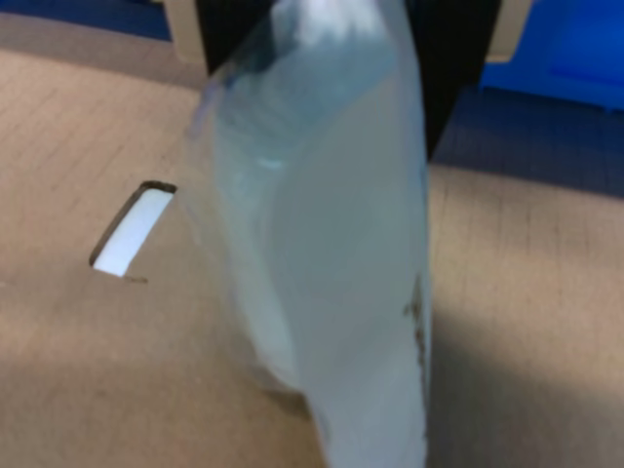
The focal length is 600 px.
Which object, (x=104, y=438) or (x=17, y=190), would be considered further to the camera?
(x=17, y=190)

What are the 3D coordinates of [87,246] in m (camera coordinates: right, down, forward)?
(-0.045, 0.003, 0.121)

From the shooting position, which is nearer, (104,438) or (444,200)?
(104,438)

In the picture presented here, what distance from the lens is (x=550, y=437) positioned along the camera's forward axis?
10.2cm

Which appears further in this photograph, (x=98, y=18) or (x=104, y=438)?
(x=98, y=18)

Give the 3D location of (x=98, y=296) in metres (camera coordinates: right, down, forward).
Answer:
(-0.040, 0.012, 0.113)

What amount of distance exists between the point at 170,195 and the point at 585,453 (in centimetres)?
9.5

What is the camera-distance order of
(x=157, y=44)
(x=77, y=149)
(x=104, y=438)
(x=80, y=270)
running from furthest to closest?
(x=157, y=44) > (x=77, y=149) > (x=80, y=270) > (x=104, y=438)

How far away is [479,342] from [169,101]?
0.097 meters

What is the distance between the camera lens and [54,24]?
176 millimetres

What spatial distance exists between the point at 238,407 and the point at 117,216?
51 mm

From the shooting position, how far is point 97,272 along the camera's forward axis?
0.117 meters

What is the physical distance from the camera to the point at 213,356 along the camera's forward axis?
107mm

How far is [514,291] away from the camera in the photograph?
0.124 m

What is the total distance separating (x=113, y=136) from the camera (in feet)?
0.475

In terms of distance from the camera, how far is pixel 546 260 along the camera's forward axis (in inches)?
5.11

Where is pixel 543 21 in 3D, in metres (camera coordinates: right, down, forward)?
(0.050, -0.046, 0.132)

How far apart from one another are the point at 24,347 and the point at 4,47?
10.0 centimetres

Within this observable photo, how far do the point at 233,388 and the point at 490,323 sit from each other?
2.01 inches

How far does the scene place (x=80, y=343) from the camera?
0.348 ft

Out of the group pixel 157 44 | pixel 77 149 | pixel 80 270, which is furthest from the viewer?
pixel 157 44

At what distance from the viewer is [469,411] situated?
0.104 meters

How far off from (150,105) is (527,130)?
99 millimetres
